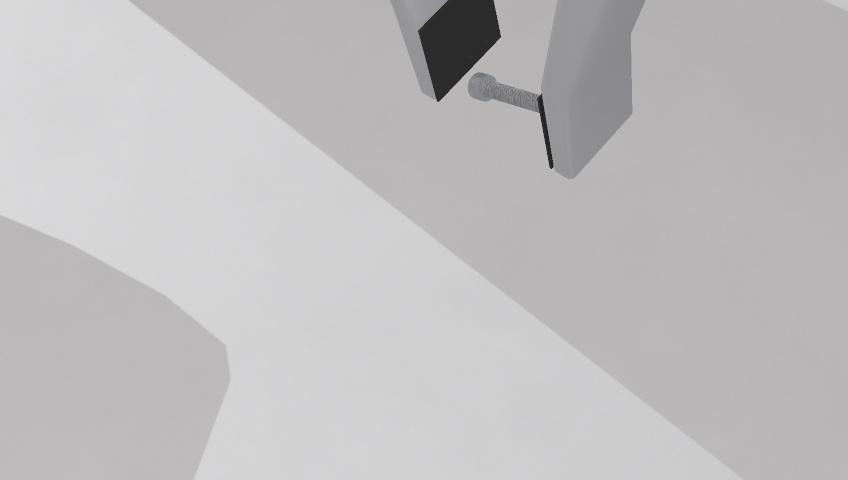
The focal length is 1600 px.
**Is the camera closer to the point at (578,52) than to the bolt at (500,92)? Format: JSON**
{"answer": true}

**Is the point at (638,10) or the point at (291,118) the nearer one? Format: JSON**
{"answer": "point at (638,10)"}

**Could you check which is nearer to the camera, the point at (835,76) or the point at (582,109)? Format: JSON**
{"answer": "point at (582,109)"}

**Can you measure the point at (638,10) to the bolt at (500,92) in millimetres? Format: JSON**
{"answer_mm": 55}

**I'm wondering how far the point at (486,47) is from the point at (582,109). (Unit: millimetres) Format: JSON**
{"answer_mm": 46}

